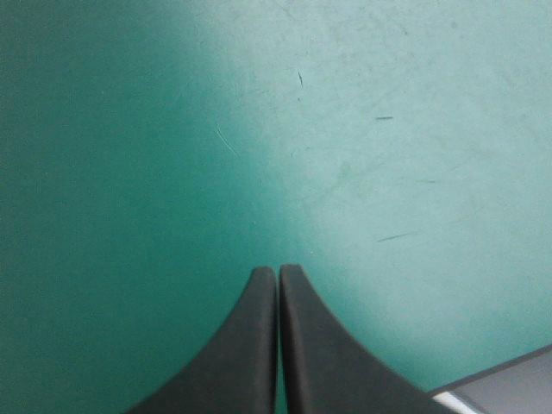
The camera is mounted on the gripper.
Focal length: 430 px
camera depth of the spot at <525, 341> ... 182 millimetres
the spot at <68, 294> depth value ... 214 millimetres
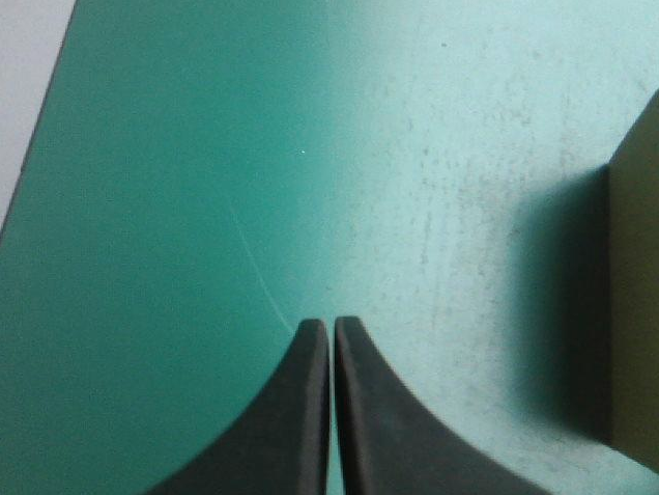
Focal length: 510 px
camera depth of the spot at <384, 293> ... 305 millimetres
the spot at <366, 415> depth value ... 78 millimetres
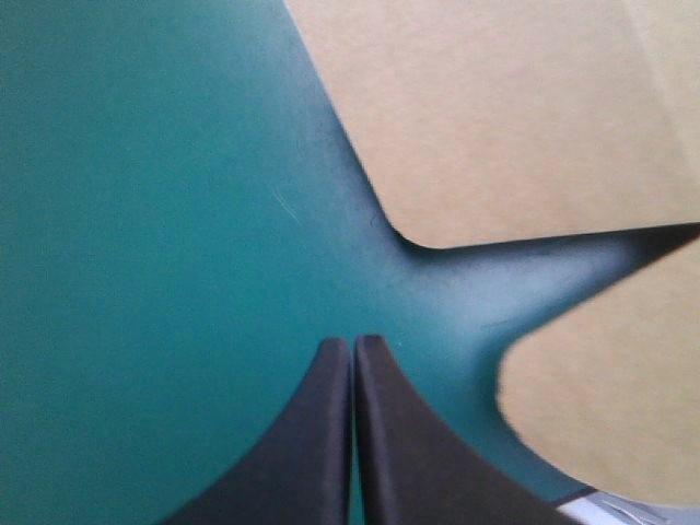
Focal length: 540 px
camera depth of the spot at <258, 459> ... 73 millimetres
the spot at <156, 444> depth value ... 220 millimetres
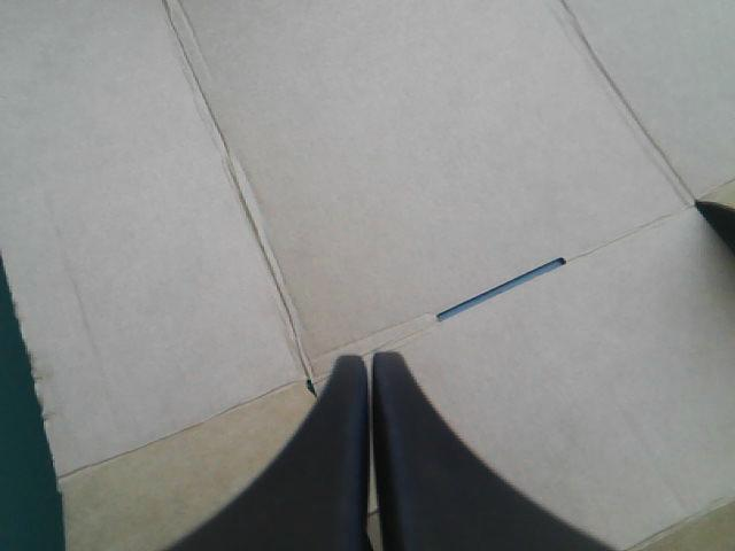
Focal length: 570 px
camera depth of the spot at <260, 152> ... 259 millimetres
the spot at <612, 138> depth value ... 244 millimetres
